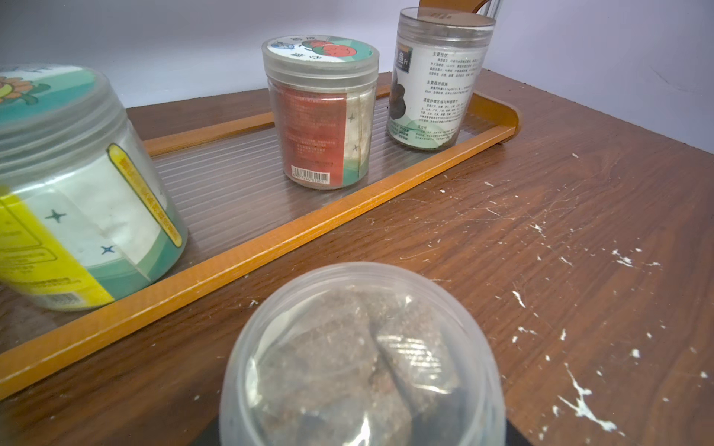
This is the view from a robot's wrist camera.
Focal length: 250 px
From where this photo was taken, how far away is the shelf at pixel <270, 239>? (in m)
0.17 m.
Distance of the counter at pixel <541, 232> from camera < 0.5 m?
Yes.
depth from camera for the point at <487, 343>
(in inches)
6 in.
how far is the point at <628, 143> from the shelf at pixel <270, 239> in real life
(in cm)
51 cm.
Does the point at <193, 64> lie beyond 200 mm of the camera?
Yes.
